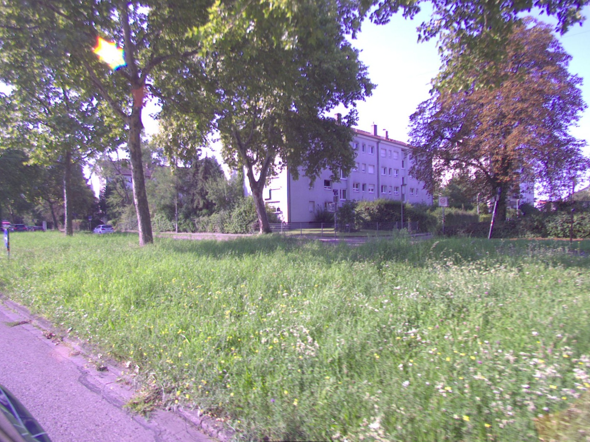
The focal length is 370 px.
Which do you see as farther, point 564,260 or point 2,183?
point 2,183

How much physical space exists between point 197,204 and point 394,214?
2337 cm

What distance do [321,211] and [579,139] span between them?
89.3ft

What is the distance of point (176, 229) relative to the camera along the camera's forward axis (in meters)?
48.3

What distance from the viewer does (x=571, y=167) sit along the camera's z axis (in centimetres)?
2062

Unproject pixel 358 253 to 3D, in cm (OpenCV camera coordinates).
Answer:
(144, 72, 836)

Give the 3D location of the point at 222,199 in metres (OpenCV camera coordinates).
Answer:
(-8.23, -2.43, 41.79)

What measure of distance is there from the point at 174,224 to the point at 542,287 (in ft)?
160

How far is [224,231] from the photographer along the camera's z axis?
4153 cm

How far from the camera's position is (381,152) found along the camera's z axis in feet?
184

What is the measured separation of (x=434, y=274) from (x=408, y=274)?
54cm

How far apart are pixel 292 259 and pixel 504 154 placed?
20.7 meters

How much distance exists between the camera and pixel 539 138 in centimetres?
1908

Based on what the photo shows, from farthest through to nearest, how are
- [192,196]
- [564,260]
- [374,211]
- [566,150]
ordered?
[192,196]
[374,211]
[566,150]
[564,260]

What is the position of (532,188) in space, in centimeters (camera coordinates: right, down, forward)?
(1608, -217, 2468)

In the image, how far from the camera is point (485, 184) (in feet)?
79.8

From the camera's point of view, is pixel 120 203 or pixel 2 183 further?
pixel 120 203

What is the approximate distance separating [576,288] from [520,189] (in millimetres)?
22278

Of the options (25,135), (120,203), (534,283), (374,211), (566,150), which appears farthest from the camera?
(120,203)

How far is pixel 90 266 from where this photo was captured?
753 centimetres

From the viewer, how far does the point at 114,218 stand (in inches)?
2744

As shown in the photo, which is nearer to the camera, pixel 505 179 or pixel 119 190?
pixel 505 179

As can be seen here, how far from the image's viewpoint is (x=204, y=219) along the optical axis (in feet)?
146
